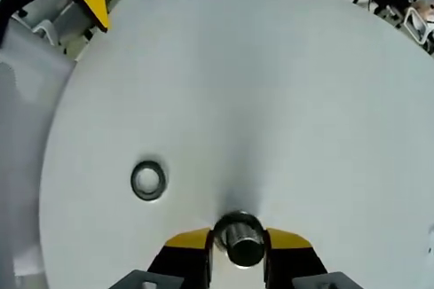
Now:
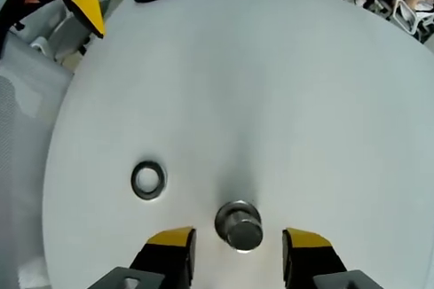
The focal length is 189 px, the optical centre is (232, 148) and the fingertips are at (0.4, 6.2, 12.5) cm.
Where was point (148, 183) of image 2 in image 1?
[148, 183]
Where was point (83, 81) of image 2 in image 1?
[86, 72]
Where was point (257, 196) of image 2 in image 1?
[257, 205]
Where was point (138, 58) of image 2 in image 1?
[143, 52]
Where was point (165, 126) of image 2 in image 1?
[167, 127]
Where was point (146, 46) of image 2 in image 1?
[153, 40]
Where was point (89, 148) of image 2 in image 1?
[88, 144]
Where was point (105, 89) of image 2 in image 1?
[107, 84]
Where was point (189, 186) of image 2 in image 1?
[189, 190]
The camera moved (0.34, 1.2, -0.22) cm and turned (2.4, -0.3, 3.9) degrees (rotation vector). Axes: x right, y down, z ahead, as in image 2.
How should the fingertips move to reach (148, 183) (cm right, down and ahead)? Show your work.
Match in image 1: (148, 183)
Lens distortion: too large to triangulate
Depth by eye ≈ 15.5 cm
Right of the camera ≈ -7.5 cm
Down from the camera ≈ 3.1 cm
Offset = (right, down, depth) - fingertips = (-7.5, 3.1, 15.5) - (0.4, 6.2, 12.5) = (-7.9, -3.1, 3.0) cm
Would the fingertips close on that exact spot? no
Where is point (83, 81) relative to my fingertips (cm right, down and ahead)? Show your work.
Match in image 1: (86, 72)
Lens distortion: too large to triangulate
Depth by eye ≈ 18.8 cm
Right of the camera ≈ -20.5 cm
Down from the camera ≈ -9.3 cm
Offset = (right, down, depth) - fingertips = (-20.5, -9.3, 18.8) - (0.4, 6.2, 12.5) = (-20.9, -15.5, 6.3) cm
Would the fingertips close on that exact spot? no
